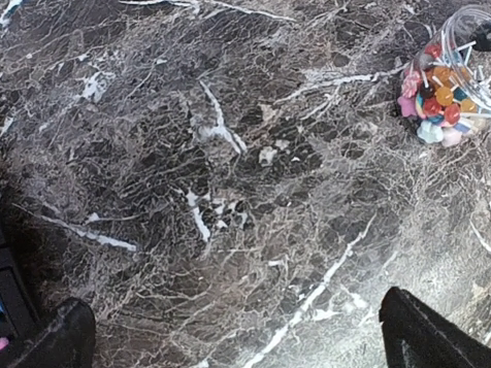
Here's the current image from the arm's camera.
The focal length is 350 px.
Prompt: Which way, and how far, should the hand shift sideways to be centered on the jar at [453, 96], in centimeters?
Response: 16.4 centimeters right

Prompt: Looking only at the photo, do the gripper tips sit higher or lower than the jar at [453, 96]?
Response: Lower

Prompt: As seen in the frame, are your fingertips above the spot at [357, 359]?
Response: Yes

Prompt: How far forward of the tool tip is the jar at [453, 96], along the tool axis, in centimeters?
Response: Approximately 15.9 centimeters

